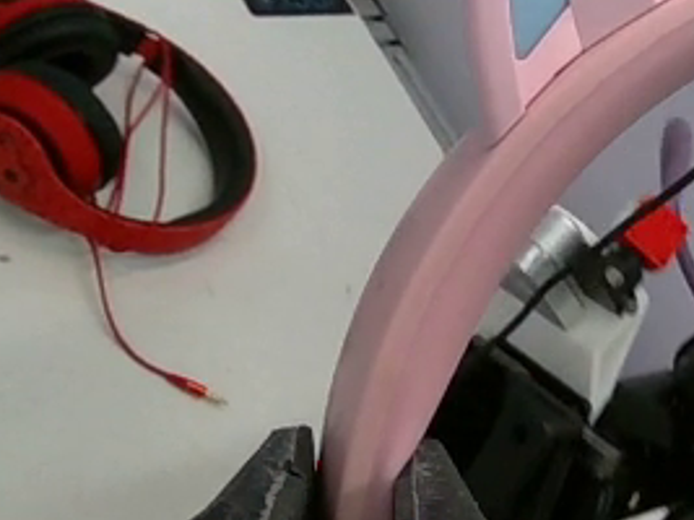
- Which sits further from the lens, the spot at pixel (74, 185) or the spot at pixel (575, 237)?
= spot at pixel (74, 185)
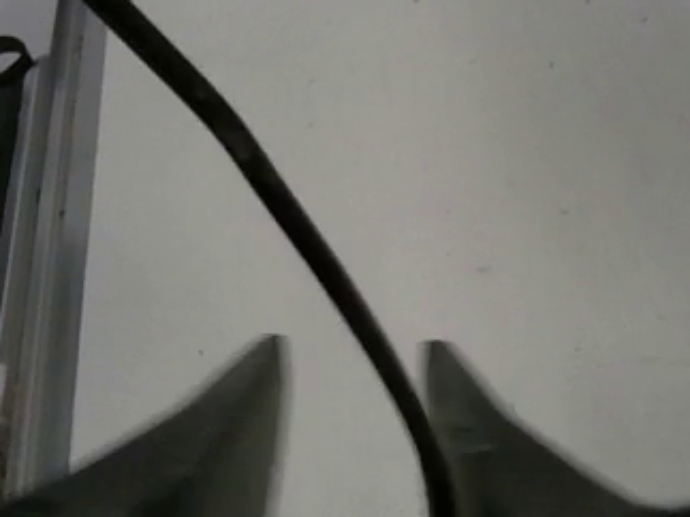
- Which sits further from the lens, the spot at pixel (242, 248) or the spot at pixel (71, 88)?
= spot at pixel (71, 88)
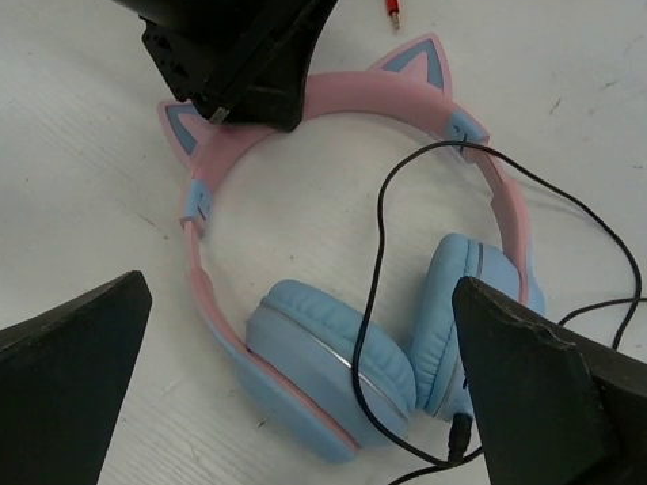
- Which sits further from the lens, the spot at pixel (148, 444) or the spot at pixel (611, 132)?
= spot at pixel (611, 132)
